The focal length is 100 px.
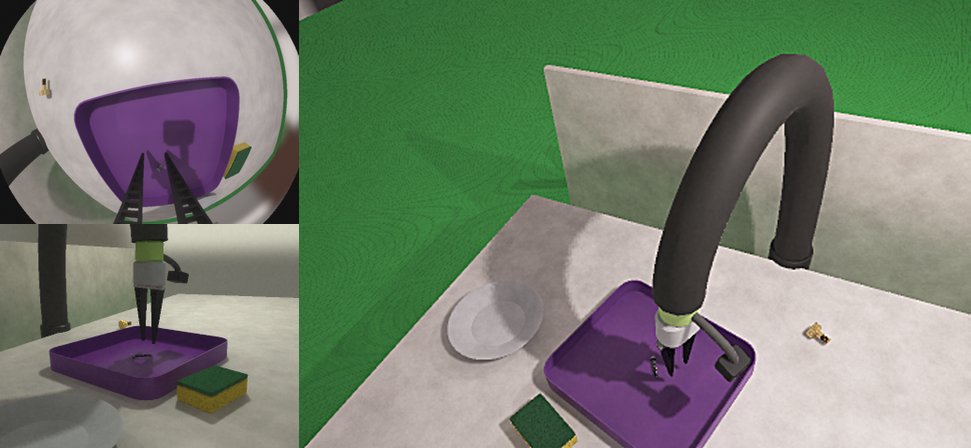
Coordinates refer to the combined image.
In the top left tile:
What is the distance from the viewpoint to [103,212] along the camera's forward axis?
1.080 feet

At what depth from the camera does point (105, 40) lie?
12.6cm

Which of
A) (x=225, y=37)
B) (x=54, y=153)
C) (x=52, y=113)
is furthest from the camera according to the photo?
(x=54, y=153)

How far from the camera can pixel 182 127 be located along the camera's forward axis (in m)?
0.161

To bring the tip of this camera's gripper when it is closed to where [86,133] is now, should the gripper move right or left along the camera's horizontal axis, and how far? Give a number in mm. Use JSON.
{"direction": "left", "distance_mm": 118}

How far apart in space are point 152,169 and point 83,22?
340 millimetres

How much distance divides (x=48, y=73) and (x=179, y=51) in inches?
11.11

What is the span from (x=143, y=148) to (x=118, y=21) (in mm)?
236

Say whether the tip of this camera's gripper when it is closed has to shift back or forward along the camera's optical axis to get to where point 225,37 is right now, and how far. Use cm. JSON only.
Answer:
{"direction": "back", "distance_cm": 2.6}

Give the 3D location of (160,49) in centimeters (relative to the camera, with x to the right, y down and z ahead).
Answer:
(1.7, -9.7, 13.2)

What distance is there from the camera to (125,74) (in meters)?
0.142

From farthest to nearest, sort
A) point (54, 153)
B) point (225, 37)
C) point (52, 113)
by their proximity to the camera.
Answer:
point (54, 153) → point (52, 113) → point (225, 37)

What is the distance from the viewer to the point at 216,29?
0.116 meters

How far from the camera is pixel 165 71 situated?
5.56 inches

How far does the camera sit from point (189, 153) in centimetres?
17.5

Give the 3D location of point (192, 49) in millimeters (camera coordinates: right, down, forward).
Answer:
(71, -104, 131)

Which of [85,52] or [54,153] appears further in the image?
[54,153]

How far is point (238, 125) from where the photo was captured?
0.166m

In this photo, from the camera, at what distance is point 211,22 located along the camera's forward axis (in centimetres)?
11.3

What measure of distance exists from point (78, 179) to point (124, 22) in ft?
1.417

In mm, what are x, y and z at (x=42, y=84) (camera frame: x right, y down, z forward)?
(-235, -61, 120)

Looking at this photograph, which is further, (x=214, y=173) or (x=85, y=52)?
(x=214, y=173)

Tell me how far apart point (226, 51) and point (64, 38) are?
0.339 m

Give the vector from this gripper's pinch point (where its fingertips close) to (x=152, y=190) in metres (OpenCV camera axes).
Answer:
(0.000, 0.146, 0.062)

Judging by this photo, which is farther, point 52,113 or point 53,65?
point 52,113

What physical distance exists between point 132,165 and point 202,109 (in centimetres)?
17.3

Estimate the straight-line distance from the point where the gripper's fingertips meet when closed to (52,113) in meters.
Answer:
0.249
